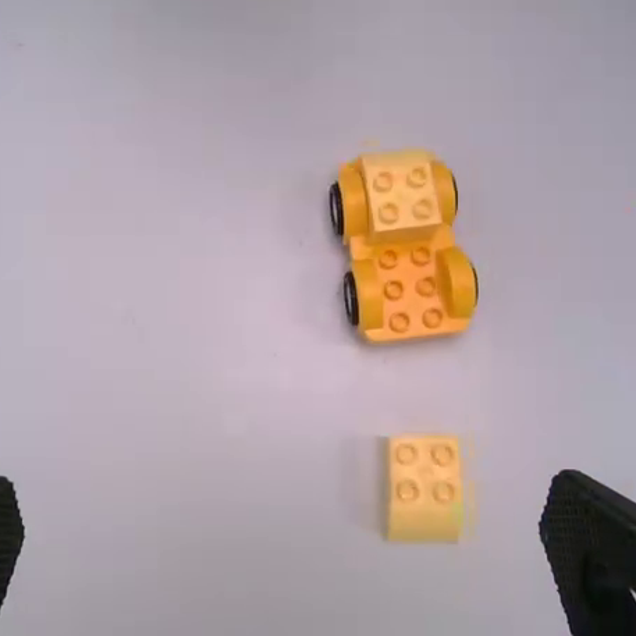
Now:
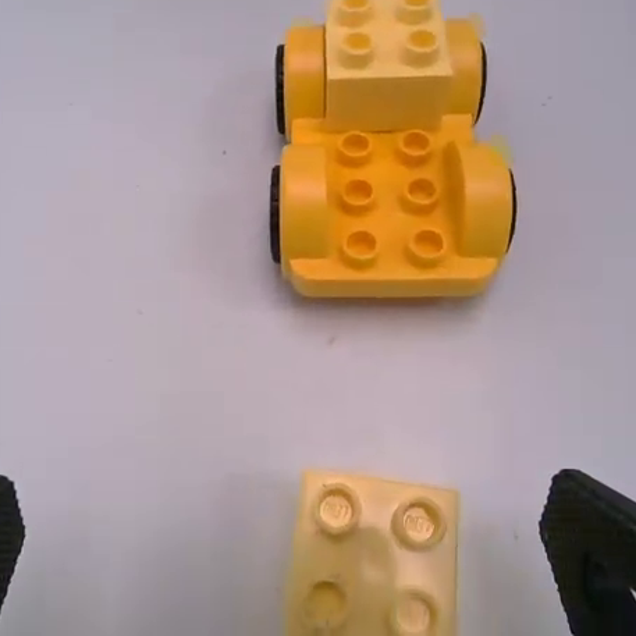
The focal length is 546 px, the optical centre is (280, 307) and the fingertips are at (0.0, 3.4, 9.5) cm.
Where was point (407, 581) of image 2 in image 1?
[441, 478]
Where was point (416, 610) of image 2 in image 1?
[446, 489]
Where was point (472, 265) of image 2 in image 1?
[457, 323]
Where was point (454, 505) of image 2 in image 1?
[457, 444]
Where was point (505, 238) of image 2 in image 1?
[472, 307]
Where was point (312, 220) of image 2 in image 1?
[374, 307]
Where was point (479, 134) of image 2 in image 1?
[455, 231]
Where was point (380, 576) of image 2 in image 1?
[429, 478]
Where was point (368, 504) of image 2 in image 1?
[420, 450]
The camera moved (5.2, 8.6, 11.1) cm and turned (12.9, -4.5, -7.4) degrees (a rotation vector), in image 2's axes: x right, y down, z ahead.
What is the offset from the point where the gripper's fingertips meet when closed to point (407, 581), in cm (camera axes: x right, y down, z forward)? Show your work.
In image 1: (441, 478)
Lens distortion: small
Without the rotation = (441, 478) rotated by (-12.9, 4.5, 7.4) degrees = (474, 659)
Shift in y = 659 − 581 = 78 px
Pixels from centre = 659 − 307 = 352 px
Depth = (focal length × move down − pixels from centre × move ahead) / shift = (546 × 8.6 − 352 × 11.1) / 78 = (4695.6 − 3907.2) / 78 = 788.4 / 78 = 10.1 cm
Right of the camera = (x − centre x) × depth / focal length = (407 − 280) × 10.1 / 546 = 2.3 cm
Down from the camera = (y − centre y) × depth / focal length = (581 − 307) × 10.1 / 546 = 5.1 cm
Offset = (right, down, depth) − fingertips = (2.3, 5.1, 10.1) − (0.0, 3.4, 9.5) = (2.3, 1.7, 0.6) cm
Between the fingers? no
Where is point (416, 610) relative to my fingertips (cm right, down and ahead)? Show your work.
In image 1: (446, 489)
Lens distortion: small
Without the rotation = (446, 489) rotated by (-12.9, 4.5, 7.4) degrees = (479, 674)
Shift in y = 674 − 610 = 64 px
Pixels from centre = 674 − 307 = 367 px
Depth = (focal length × move down − pixels from centre × move ahead) / shift = (546 × 8.6 − 367 × 11.1) / 64 = (4695.6 − 4073.7) / 64 = 621.9 / 64 = 9.7 cm
Right of the camera = (x − centre x) × depth / focal length = (416 − 280) × 9.7 / 546 = 2.4 cm
Down from the camera = (y − centre y) × depth / focal length = (610 − 307) × 9.7 / 546 = 5.4 cm
Offset = (right, down, depth) − fingertips = (2.4, 5.4, 9.7) − (0.0, 3.4, 9.5) = (2.4, 2.0, 0.2) cm
Between the fingers? no
